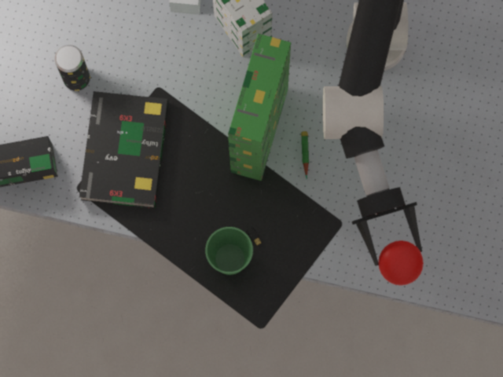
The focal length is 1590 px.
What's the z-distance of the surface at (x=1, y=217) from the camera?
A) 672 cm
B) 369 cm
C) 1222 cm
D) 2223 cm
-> B
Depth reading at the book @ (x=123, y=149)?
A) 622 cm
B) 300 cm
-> B
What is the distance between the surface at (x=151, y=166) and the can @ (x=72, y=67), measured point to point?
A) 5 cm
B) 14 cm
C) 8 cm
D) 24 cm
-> D
